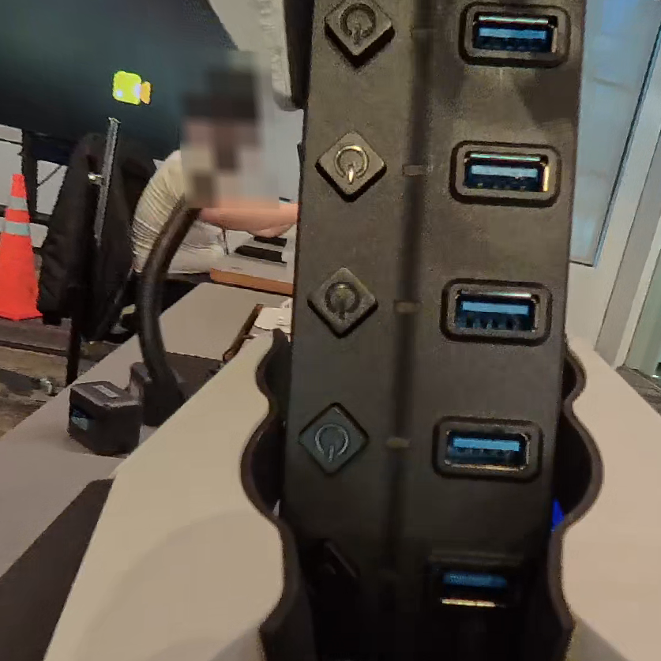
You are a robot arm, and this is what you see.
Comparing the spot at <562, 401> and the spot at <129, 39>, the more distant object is the spot at <129, 39>.
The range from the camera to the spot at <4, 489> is 0.511 m.
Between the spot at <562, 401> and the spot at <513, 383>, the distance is 0.009 m.
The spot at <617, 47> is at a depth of 4.853 m.
